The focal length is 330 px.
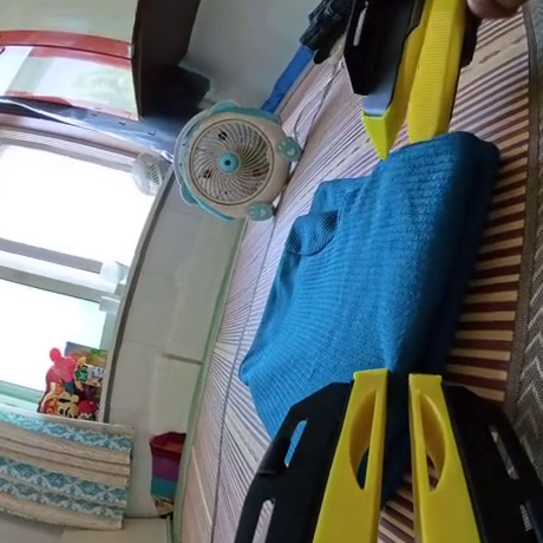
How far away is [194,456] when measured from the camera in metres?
1.546

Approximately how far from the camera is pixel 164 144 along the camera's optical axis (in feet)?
7.259

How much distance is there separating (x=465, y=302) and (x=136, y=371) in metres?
2.335

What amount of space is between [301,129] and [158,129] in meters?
1.268

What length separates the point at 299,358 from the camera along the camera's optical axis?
38.5cm

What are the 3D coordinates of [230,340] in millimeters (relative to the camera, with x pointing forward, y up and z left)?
(1245, -247, 157)

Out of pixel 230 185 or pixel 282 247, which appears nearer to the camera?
pixel 282 247

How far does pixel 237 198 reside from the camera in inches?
46.73

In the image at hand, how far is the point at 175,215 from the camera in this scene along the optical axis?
95.74 inches

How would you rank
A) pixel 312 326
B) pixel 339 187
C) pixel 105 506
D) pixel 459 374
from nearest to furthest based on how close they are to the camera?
pixel 459 374 → pixel 312 326 → pixel 339 187 → pixel 105 506

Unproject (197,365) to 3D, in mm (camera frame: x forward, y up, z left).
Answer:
(2261, -608, 528)

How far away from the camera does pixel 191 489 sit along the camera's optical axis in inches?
56.37

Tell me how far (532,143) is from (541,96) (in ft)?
0.177

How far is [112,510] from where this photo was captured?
71.45 inches

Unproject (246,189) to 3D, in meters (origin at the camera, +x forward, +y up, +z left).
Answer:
(1.172, 0.279, 0.094)

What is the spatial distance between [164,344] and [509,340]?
230.8cm

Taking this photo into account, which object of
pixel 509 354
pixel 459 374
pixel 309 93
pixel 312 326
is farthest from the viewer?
pixel 309 93

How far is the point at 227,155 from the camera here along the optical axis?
1.136 metres

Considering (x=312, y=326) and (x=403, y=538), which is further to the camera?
(x=312, y=326)

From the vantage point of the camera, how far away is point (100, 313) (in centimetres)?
249.9

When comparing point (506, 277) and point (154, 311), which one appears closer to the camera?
point (506, 277)

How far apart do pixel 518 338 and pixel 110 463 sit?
2.426 meters

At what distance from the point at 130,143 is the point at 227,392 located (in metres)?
2.428
